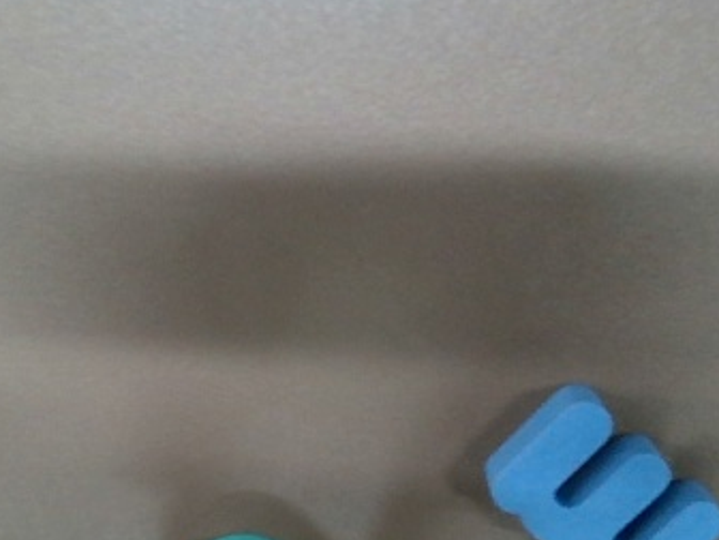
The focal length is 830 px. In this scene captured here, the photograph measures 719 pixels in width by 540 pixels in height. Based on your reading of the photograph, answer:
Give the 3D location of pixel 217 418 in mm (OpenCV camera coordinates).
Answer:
(-25, 26, 141)

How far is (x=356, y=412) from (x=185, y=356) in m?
0.031

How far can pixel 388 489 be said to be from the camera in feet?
0.477

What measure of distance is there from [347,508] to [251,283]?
0.045 metres

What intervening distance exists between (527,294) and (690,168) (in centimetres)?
3.1

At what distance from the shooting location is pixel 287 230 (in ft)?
0.438

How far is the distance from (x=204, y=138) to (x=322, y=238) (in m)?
0.024

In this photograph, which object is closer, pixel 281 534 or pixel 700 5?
pixel 700 5

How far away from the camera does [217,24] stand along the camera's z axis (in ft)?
0.412

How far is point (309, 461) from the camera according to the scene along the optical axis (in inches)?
5.66

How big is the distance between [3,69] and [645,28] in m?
0.097

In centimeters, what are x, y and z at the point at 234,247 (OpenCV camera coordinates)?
(-2.0, -0.3, 13.4)

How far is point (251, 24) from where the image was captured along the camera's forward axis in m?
0.126

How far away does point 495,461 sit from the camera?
141mm

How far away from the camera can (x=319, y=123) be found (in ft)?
0.425

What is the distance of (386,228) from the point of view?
134 millimetres

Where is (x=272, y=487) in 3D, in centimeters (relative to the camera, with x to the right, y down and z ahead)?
(-1.5, 3.9, 14.5)

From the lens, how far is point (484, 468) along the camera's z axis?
14.5 centimetres

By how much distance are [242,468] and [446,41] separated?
0.257 feet
